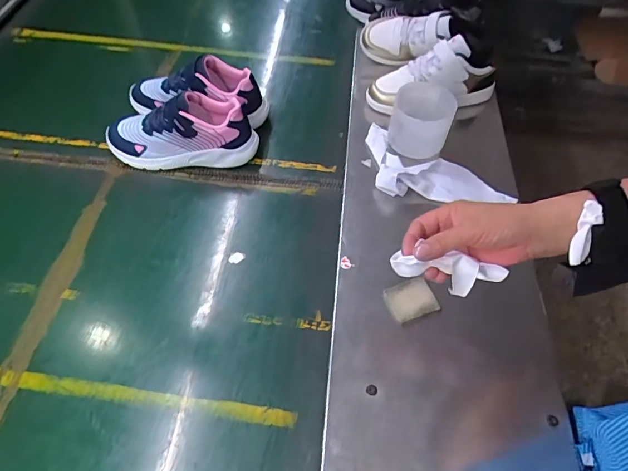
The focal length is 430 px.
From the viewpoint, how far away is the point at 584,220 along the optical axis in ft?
1.18

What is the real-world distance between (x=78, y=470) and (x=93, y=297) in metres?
0.21

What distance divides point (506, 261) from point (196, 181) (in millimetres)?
480

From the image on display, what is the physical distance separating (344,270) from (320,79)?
42.9 centimetres

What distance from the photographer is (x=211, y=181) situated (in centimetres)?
68.8

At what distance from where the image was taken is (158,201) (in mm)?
662

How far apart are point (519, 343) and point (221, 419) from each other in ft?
1.42

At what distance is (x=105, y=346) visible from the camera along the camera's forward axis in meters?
0.54

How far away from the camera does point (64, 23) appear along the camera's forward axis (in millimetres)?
1059

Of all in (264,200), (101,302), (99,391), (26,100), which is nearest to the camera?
(99,391)

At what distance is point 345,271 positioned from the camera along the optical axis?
56.8cm

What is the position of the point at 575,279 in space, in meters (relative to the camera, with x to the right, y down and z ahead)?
(0.244, 0.041, 0.400)

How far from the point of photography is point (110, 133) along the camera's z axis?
0.68 metres

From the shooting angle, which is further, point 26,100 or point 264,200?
point 26,100

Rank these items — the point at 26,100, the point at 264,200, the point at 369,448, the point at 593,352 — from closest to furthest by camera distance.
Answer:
the point at 369,448 → the point at 264,200 → the point at 26,100 → the point at 593,352

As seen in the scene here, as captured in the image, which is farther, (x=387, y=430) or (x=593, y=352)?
(x=593, y=352)

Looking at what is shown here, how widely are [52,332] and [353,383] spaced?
1.263 ft

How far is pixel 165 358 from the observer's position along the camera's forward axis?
53.0cm

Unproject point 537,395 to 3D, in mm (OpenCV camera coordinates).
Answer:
(321, 230, 617)

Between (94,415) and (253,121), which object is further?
(253,121)

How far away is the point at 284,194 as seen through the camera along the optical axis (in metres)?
0.68

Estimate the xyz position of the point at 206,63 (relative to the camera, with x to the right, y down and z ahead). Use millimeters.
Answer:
(-171, -275, 686)

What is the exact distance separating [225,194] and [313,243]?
0.18m
